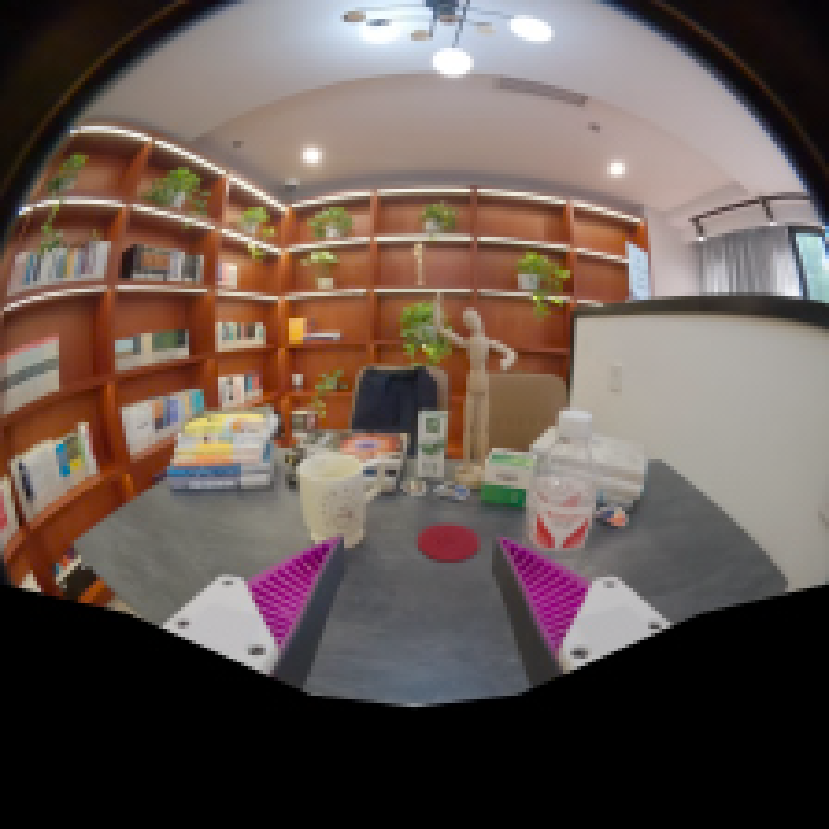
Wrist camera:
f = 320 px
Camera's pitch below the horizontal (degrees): 15
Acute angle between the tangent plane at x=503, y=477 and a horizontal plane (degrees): 88
